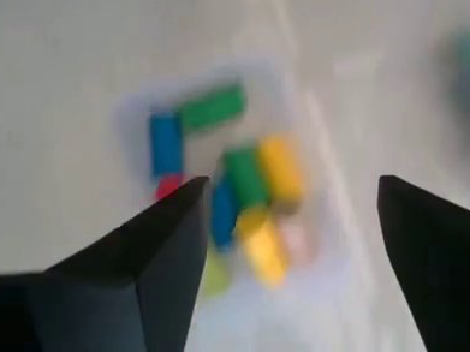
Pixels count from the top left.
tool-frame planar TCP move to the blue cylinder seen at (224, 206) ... 0.036 m to the left, 0.121 m down
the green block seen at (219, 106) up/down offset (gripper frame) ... 0.044 m down
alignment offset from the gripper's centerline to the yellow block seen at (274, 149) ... 0.008 m to the right, 0.080 m down
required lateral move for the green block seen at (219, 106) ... Left
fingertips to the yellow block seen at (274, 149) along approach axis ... 0.230 m
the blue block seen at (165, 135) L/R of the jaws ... Left
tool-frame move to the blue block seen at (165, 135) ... 0.089 m to the left, 0.067 m down, 0.232 m forward
